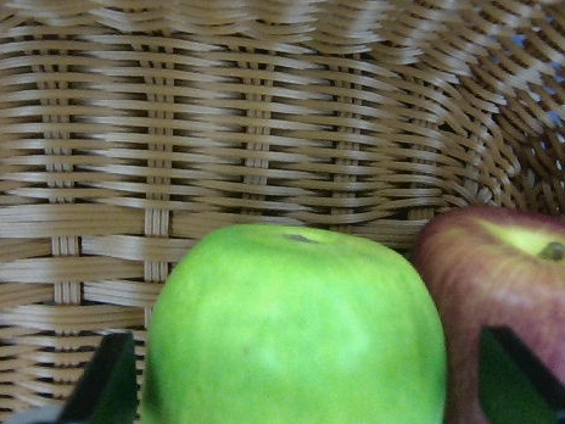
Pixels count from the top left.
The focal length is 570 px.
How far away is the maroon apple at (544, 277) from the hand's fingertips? 6.9 cm
